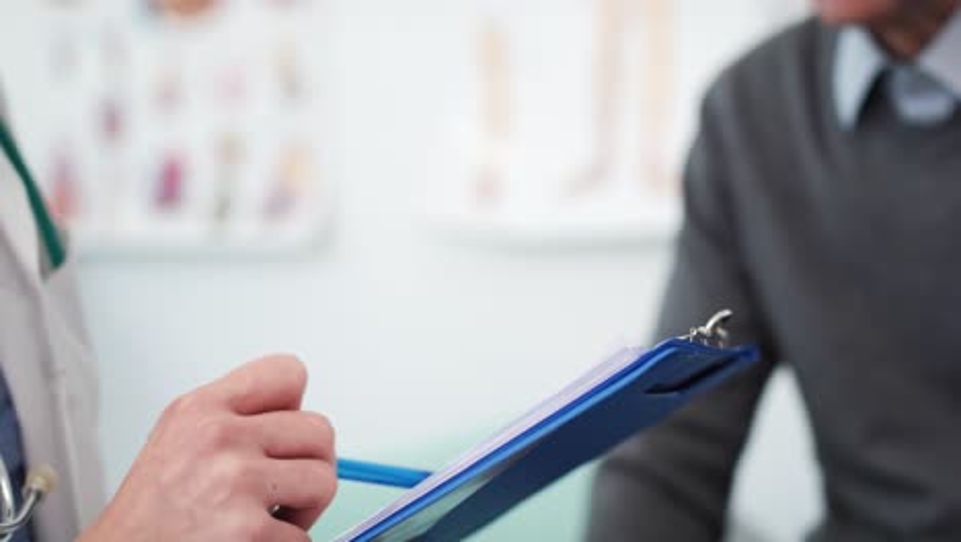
Query: depth of the spot at pixel column 19, row 278
Result: 88.2 centimeters
Query: how far is the blue ballpoint pen at column 380, row 473 from the spot at pixel column 267, row 442 in real life
Result: 10.5 centimeters
Query: What's the camera's distance to the blue ballpoint pen?
Result: 85.9 centimeters
Query: the depth at the spot at pixel column 15, row 352?
Result: 87.5 centimeters
Query: Tell me the distance between the camera and the spot at pixel column 17, row 454.
Result: 86.5 centimeters
Query: How far is the spot at pixel column 267, row 442 from me, looking through this camera?
Result: 76.9 centimeters
